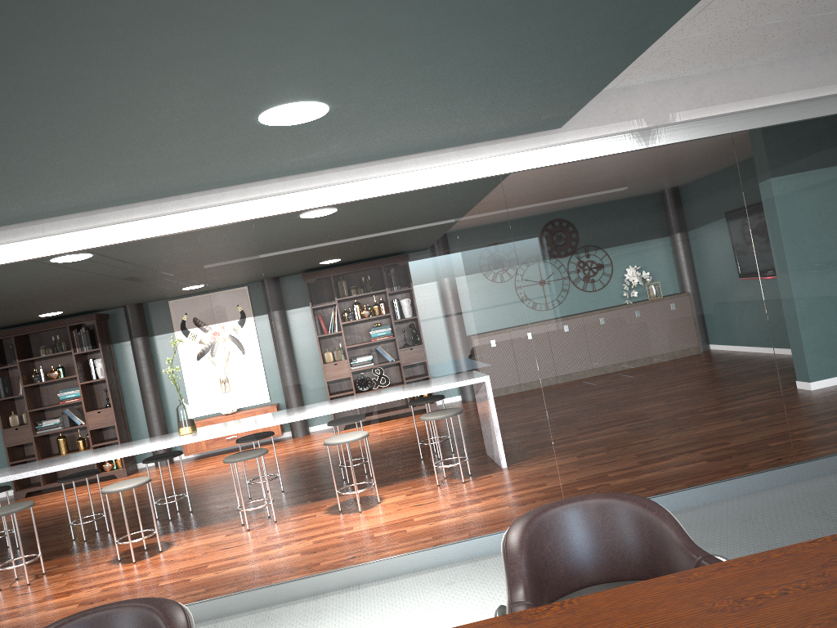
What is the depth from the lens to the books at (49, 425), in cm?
874.5
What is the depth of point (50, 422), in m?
8.726
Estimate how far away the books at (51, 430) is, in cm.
874.6
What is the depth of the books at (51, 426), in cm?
874.5
